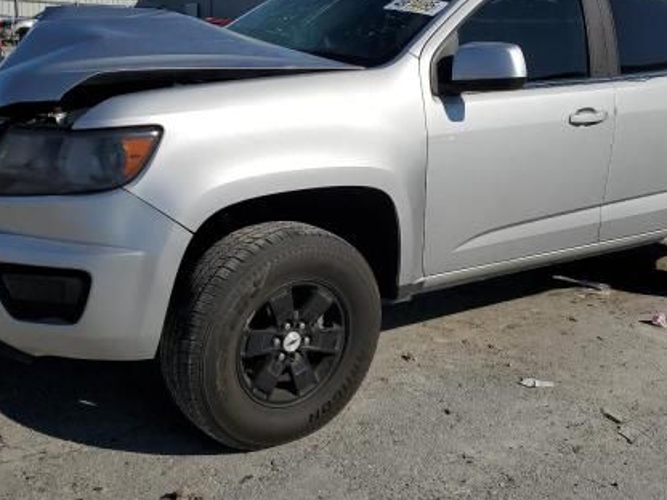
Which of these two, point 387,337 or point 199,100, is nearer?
point 199,100

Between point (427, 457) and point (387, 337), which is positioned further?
point (387, 337)

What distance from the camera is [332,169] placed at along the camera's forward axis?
297 centimetres

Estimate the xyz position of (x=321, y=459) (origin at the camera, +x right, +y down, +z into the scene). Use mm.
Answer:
(-42, 765, 3067)

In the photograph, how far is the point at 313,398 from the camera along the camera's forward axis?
3125mm

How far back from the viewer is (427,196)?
328 centimetres

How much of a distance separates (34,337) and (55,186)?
50 centimetres

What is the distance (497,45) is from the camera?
3.16m

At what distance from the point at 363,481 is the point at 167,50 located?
169 cm

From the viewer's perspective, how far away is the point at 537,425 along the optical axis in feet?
11.0

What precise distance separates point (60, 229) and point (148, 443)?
3.11ft

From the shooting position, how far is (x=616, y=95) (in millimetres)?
3909

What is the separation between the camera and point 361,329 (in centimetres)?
316

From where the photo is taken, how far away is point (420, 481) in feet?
9.62

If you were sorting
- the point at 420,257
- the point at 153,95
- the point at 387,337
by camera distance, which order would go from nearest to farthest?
the point at 153,95, the point at 420,257, the point at 387,337

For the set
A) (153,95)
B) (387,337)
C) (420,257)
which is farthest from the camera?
(387,337)

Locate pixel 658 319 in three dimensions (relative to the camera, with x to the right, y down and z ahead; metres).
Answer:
(1.84, 0.40, 4.58)

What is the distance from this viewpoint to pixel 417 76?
3.22 m

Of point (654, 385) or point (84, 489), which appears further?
point (654, 385)

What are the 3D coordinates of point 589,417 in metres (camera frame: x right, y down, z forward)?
(1.08, 0.71, 3.44)

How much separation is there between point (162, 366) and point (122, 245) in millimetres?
487

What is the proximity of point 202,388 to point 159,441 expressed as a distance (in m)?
0.48

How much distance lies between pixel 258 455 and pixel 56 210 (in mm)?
1141
